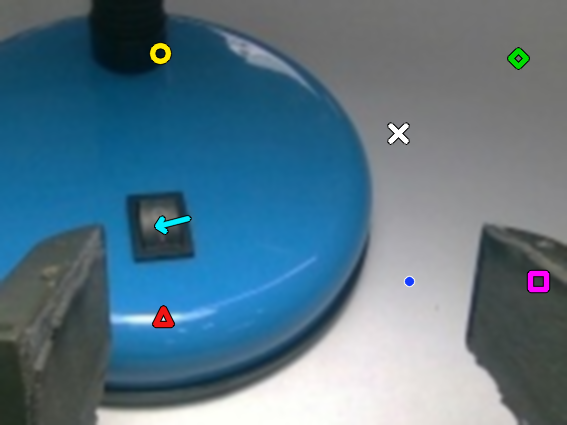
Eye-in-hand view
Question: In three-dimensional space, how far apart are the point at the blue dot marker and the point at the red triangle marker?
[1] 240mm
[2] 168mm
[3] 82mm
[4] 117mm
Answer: 3

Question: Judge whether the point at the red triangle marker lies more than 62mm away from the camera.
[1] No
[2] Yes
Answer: 2

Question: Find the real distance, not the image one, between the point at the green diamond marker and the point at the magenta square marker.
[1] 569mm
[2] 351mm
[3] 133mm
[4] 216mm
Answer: 4

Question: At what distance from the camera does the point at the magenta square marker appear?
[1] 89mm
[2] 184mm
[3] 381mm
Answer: 1

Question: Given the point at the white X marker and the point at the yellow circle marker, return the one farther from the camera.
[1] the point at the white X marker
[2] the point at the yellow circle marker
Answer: 1

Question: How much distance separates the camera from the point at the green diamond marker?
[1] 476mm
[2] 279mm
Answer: 2

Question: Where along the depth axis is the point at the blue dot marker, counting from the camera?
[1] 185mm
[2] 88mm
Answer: 1

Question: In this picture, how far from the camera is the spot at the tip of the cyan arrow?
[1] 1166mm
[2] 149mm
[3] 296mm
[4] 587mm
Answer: 2

